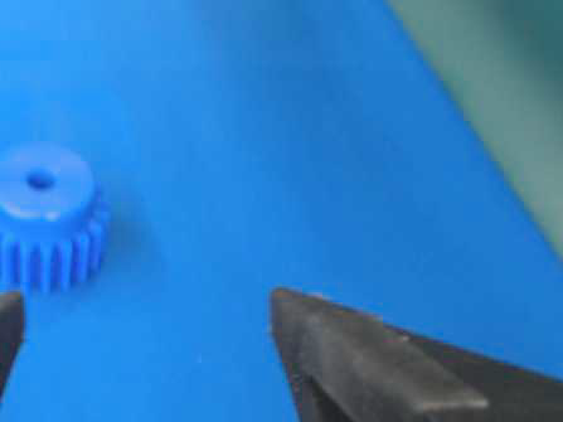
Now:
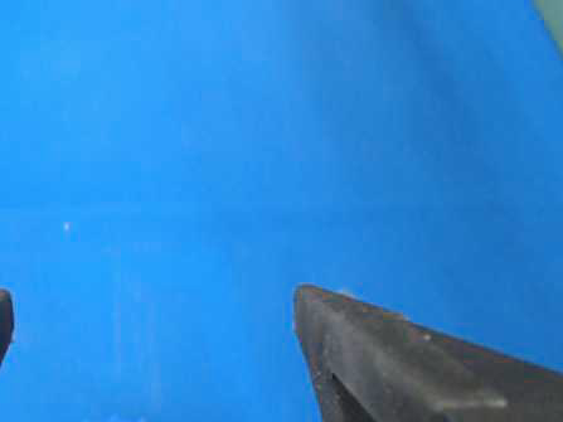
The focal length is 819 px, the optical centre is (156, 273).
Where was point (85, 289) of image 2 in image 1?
[17, 106]
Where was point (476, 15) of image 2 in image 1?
out of view
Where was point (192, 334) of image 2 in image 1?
[97, 133]
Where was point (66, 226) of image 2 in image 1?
[2, 71]
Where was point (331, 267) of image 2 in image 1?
[201, 98]
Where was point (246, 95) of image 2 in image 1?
[138, 0]
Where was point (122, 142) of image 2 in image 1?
[44, 25]
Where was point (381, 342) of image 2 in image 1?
on the gripper
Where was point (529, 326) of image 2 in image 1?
[346, 134]
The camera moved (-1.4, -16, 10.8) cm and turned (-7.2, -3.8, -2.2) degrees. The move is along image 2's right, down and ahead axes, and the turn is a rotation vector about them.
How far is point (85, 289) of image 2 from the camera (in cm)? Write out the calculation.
In image 1: (17, 106)
Lens distortion: small
Corrected for the turn = (17, 106) rotated by (7.2, 3.8, 2.2) degrees = (77, -7)
Parallax in y = -7 - 289 = -296 px
Pixels from centre = -7 - 273 = -280 px
Depth = (focal length * move down - pixels from centre * move ahead) / parallax = (819 * (-16) - (-280) * 10.8) / (-296) = (-13104 - (-3024)) / (-296) = -10080 / (-296) = 34.1 cm
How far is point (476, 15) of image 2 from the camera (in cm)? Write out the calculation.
In image 1: out of view, so can't triangulate
Depth by eye ≈ 46.7 cm
